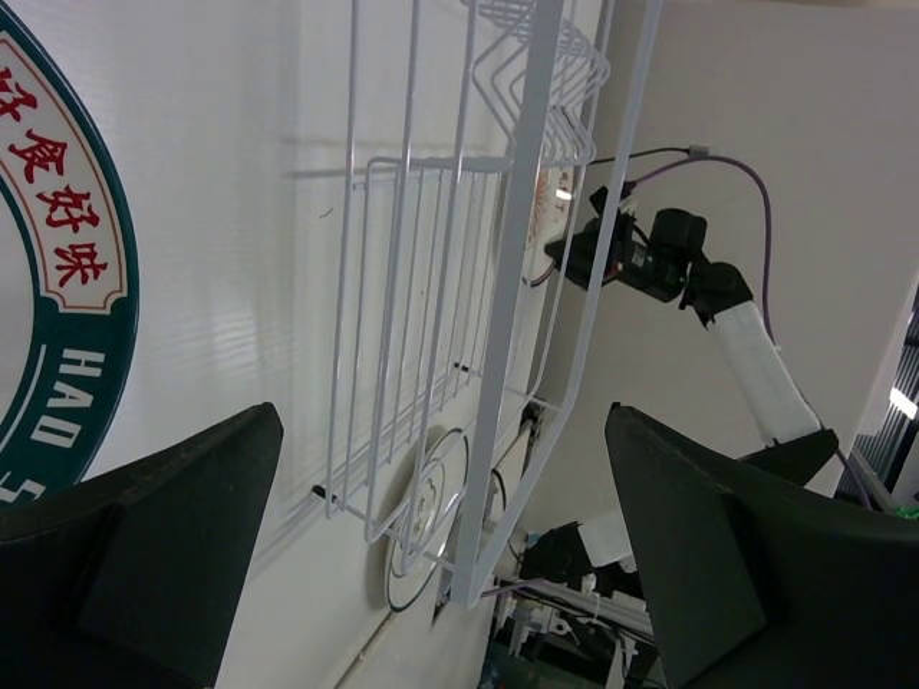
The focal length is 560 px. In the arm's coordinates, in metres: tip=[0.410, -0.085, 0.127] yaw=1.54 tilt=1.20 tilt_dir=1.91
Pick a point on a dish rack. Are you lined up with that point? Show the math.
Dish rack: at (474, 289)
Spot straight below the gripper: (107, 332)
Offset right in the image ≈ 0.358 m
Offset up in the image ≈ -0.138 m (measured in the arm's xy plane; from this camera angle, the point appears above the landing spot)
Image right, in the arm's axes = (cos(yaw), sin(yaw)) = (cos(1.54), sin(1.54)) = (0.031, 1.000)
Image up, in the arm's axes = (-sin(yaw), cos(yaw)) = (-1.000, 0.031)
Move = offset right × image right + offset up × image up = 0.358 × (0.031, 1.000) + (-0.138) × (-1.000, 0.031) = (0.149, 0.354) m
Target = tip + move = (0.410, -0.085) + (0.149, 0.354) = (0.559, 0.269) m
Distance to move = √(0.149² + 0.354²) = 0.384 m
Lined up (within 0.02 m)? 0.384 ≥ 0.02, so no
